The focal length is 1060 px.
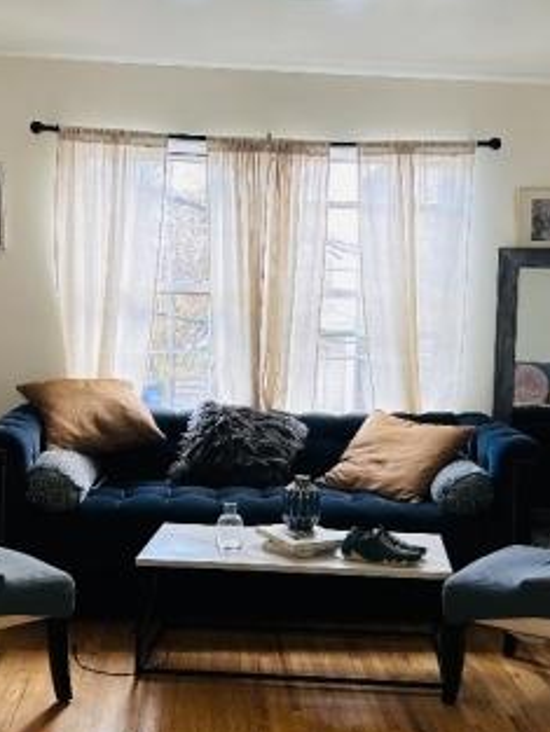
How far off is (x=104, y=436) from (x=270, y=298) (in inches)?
43.2

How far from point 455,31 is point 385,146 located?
3.06 ft

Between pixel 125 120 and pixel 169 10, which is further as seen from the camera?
pixel 125 120

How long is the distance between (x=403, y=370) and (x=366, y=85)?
1451mm

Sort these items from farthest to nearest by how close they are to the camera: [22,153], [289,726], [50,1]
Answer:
[22,153], [50,1], [289,726]

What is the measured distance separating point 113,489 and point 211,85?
209cm

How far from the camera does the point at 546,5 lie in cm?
395

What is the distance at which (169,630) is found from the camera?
4.28 metres

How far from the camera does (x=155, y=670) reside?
3.76m

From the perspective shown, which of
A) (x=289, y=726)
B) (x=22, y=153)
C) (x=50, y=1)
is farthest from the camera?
(x=22, y=153)

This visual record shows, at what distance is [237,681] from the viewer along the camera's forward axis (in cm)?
374

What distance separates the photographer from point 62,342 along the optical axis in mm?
5237

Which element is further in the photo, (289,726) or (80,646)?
(80,646)

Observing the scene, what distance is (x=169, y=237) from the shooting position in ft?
17.4

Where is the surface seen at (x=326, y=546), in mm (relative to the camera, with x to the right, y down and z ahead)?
(182, 637, 3721)

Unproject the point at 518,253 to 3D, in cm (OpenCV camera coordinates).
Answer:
(120, -55, 521)

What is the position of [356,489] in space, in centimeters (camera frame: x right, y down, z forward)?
(36, 55, 464)

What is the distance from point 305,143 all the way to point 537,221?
125 cm

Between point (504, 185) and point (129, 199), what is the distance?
1.89 metres

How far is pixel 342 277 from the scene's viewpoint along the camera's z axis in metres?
5.40

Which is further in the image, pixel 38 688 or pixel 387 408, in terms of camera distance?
pixel 387 408

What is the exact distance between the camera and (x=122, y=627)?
4.37 metres

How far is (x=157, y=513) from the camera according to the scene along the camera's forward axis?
4.32 m
